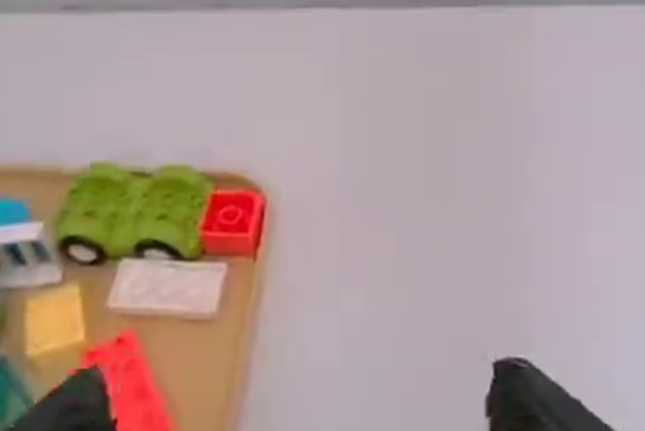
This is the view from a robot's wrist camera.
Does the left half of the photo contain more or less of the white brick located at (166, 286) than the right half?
more

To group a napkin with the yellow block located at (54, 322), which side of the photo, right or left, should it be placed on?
left

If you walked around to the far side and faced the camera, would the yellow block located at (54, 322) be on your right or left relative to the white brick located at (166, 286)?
right

